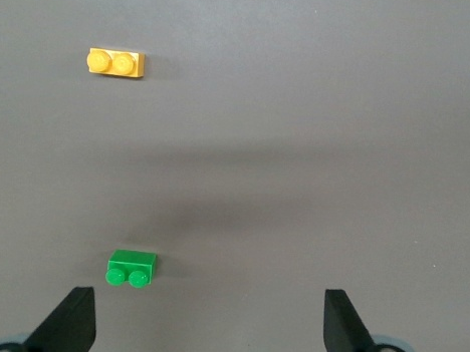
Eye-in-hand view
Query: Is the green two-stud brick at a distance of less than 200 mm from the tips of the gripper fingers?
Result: nope
